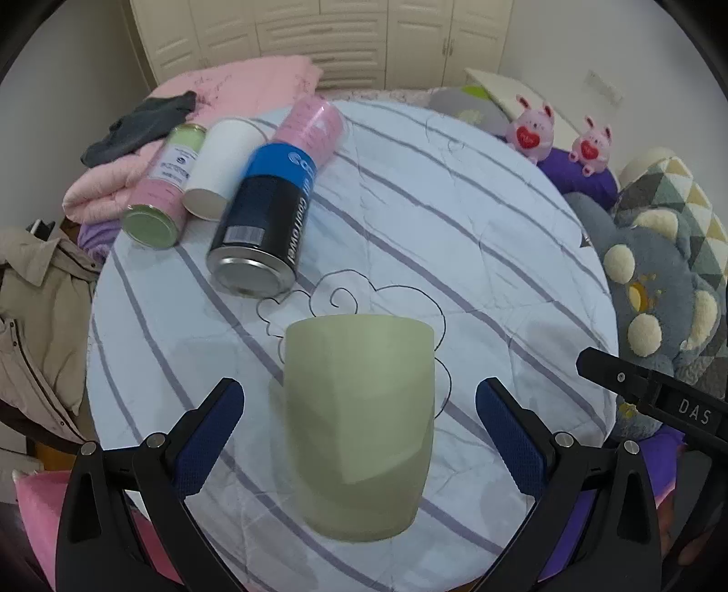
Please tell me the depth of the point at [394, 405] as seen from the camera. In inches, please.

4.2 in, roughly.

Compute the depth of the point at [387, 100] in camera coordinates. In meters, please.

Around 1.131 m.

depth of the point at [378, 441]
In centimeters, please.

Somewhere near 10.1 cm.

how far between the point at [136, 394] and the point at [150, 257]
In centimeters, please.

Approximately 13.6 cm.

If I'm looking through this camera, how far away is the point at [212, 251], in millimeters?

Maybe 160 mm.

